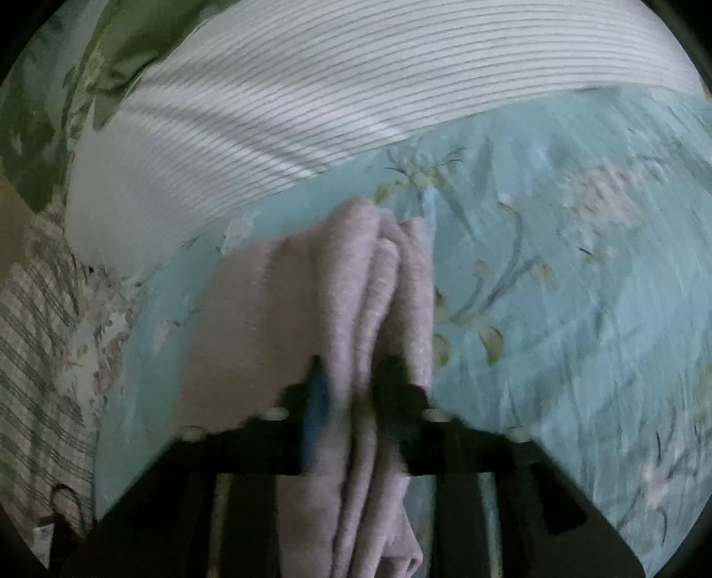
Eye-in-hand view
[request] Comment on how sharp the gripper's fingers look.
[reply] The gripper's fingers look blurry and out of focus.
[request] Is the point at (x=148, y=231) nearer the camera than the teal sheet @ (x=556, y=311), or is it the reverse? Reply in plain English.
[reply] Looks like the teal sheet @ (x=556, y=311).
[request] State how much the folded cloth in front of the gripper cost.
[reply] The photo can't show what the cloth cost, so I can't tell.
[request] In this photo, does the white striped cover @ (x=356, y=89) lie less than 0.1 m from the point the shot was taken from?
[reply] No
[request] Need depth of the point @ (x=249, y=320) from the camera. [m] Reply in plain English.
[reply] Somewhere near 0.205 m.
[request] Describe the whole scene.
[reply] A dark gripper is at the bottom of a wide-angle view, in front of a pale pinkish-beige cloth lying on a light blue floral sheet. A white striped cover or pillow lies across the top, and patterned fabrics are visible at the left.
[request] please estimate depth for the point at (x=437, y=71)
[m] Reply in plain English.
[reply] Depth: 0.208 m.
